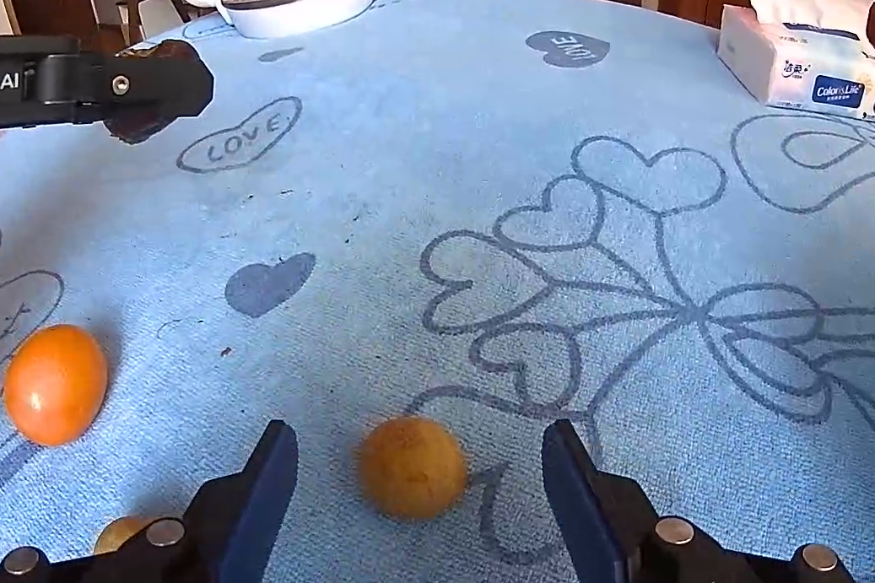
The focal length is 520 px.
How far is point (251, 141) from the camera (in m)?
0.276
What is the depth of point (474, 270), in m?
0.192
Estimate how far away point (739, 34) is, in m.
0.288
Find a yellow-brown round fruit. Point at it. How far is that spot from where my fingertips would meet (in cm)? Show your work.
Where the fingertips would meet: pixel (420, 443), depth ~ 12.9 cm
Yellow-brown round fruit: pixel (413, 469), depth ~ 12.1 cm
Ahead = object depth - fingertip depth = 12.1 - 12.9 = -0.8 cm
Right of the fingertips ~ -0.2 cm
Down from the fingertips ~ 0.4 cm
Straight-line distance = sqrt(ahead**2 + right**2 + down**2) = sqrt((-0.8)**2 + (-0.2)**2 + 0.4**2) = 0.9 cm
